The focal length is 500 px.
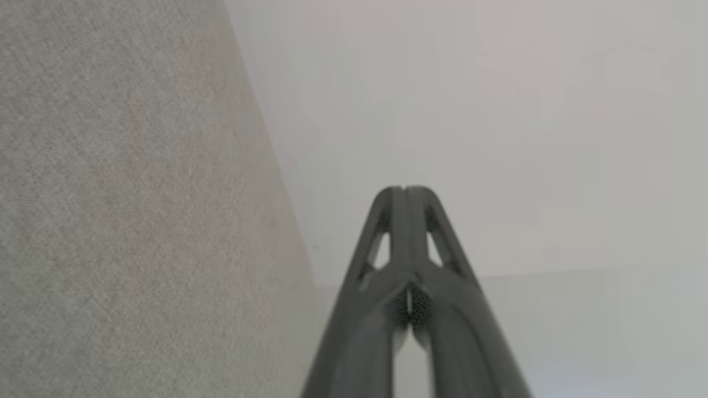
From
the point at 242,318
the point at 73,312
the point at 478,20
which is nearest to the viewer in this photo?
the point at 73,312

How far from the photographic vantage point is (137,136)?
25.5 cm

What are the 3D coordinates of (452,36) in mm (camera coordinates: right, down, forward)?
(108, -180, 536)

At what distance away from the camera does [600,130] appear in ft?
1.926

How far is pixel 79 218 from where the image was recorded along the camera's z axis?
21.7cm

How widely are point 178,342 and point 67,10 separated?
173 millimetres

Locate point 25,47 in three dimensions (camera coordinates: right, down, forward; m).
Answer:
(-0.121, -0.056, 0.191)

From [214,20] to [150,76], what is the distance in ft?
0.368

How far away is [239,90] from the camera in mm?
409

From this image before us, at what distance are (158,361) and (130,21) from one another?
16.9 cm

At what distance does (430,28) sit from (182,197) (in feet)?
1.150

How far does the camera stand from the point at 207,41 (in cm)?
34.7

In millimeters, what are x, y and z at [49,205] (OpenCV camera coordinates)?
(-114, 2, 202)

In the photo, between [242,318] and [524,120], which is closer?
[242,318]

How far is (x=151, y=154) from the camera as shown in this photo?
26.7cm

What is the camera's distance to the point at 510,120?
0.595 metres

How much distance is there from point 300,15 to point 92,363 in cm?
42.4

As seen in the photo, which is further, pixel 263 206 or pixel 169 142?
pixel 263 206

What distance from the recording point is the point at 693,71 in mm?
517

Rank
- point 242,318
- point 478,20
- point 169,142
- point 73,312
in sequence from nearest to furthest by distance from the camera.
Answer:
point 73,312, point 169,142, point 242,318, point 478,20

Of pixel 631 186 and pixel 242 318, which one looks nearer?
pixel 242 318

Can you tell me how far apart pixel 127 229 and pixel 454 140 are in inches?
17.72

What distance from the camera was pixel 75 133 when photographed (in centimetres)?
21.5
